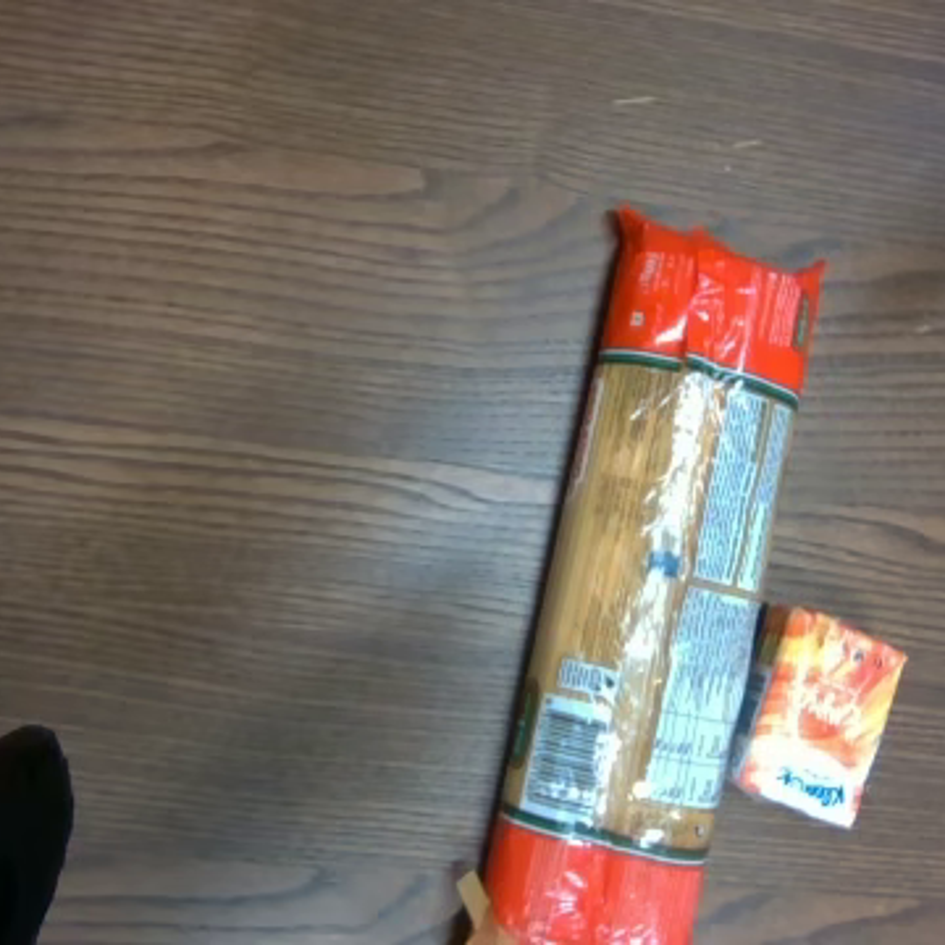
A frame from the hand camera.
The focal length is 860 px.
How far is the small orange packet from my fingertips? Reply in plain English.
Straight-line range from the fingertips to the small orange packet: 272 millimetres.
